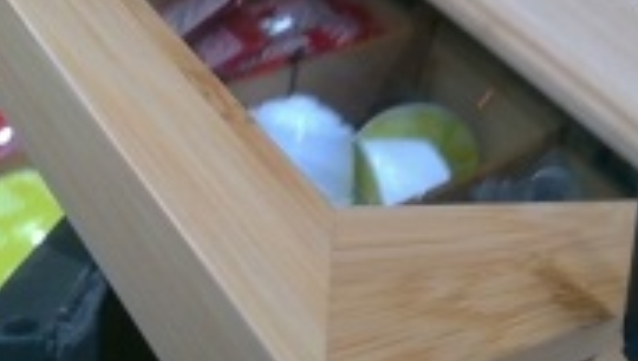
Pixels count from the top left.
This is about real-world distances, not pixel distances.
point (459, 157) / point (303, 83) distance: 0.07 meters
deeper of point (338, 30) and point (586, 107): point (338, 30)
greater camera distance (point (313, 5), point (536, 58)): point (313, 5)
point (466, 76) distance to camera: 0.30 meters
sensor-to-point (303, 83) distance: 0.28 meters
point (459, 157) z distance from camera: 0.29 meters
